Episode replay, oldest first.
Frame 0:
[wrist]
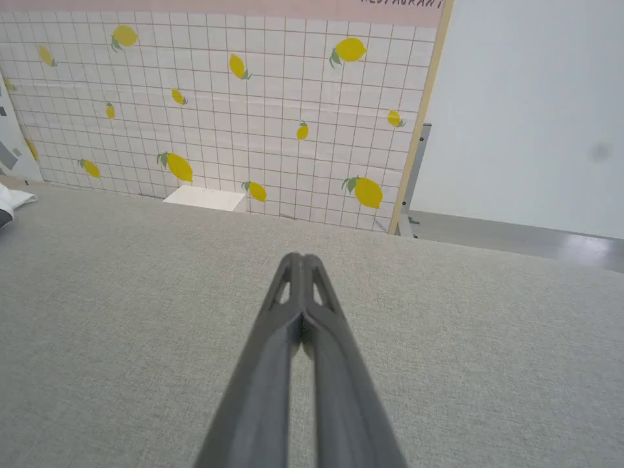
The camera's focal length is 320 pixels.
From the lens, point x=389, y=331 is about 28.4cm away.
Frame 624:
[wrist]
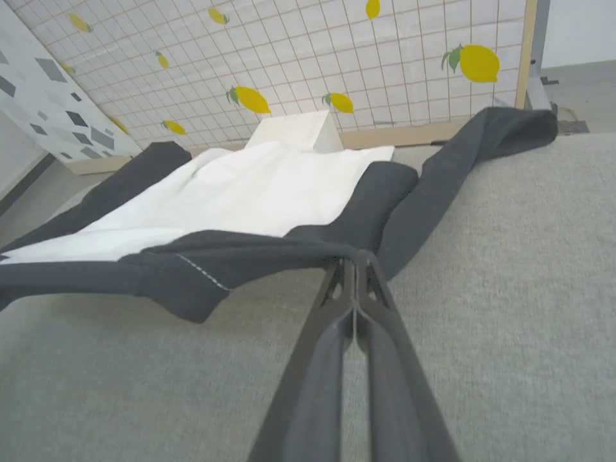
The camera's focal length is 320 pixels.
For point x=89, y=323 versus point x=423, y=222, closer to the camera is point x=423, y=222.
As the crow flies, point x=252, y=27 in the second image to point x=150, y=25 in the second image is 27.6cm.
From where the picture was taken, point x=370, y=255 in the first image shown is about 38.8cm away.
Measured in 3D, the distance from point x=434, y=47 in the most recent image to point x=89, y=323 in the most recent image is 73.5cm.
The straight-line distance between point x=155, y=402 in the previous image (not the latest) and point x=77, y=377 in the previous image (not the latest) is 6.5cm.
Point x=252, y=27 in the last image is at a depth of 73.1cm.
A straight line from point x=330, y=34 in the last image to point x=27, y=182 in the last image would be 181.5cm long.
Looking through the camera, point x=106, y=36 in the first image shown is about 80.1cm away.
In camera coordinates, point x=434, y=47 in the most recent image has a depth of 62.9cm.
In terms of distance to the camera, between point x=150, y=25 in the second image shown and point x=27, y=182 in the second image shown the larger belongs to point x=27, y=182 in the second image shown.
